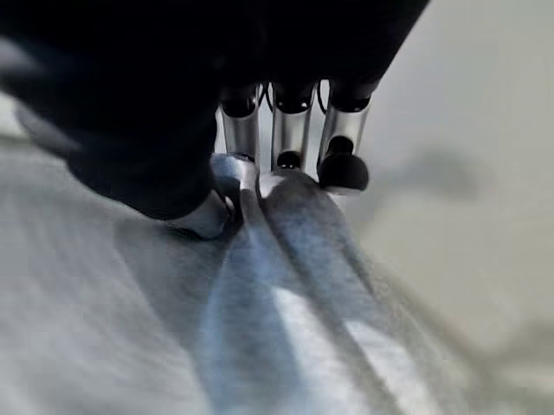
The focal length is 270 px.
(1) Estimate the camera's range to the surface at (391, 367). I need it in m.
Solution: 0.081
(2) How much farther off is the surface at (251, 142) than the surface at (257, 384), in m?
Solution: 0.064
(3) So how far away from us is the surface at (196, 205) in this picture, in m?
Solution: 0.086
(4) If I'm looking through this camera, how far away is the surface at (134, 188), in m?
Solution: 0.071
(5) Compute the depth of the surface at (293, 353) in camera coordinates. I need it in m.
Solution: 0.082
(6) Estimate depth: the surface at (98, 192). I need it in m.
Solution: 0.072
